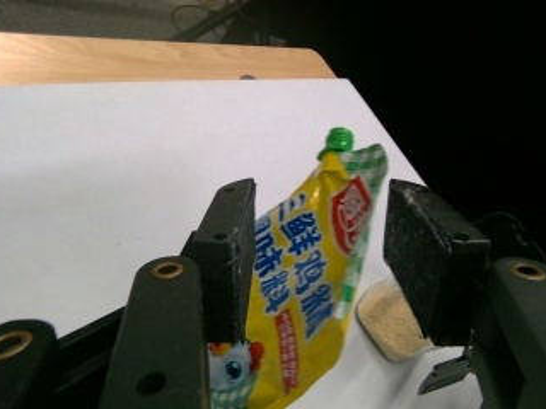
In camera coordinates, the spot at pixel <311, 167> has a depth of 0.49 metres.
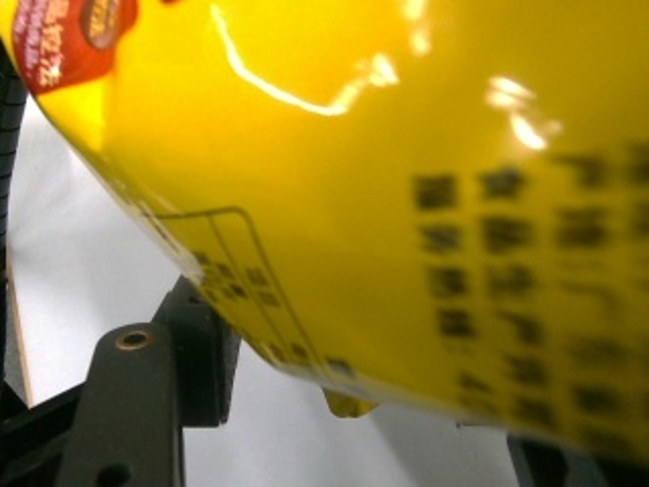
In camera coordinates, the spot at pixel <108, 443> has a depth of 0.06 metres.
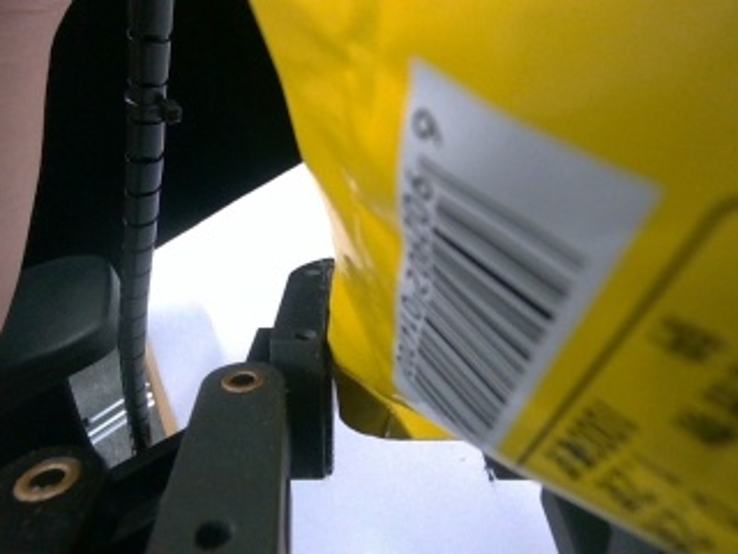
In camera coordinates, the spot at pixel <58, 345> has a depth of 0.23 metres.
